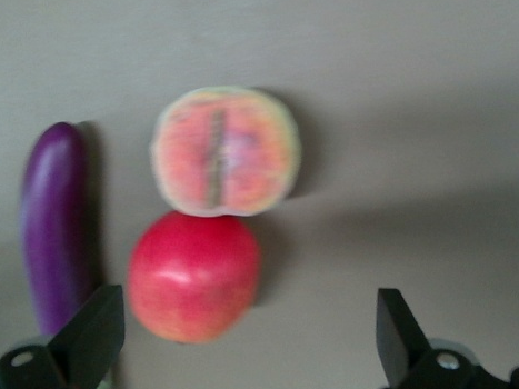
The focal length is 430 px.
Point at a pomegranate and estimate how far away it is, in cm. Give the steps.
Position in the image: (195, 279)
Edge pixels: (127, 272), (258, 284)
Apparent size = √((258 - 127)² + (284 - 272)²) = 132 px
Physical size ≈ 7.5 cm
Depth = focal length · physical size / apparent size = 430 · 7.5 / 132 = 24.4 cm
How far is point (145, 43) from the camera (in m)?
0.282
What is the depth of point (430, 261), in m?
0.275
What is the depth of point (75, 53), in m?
0.290
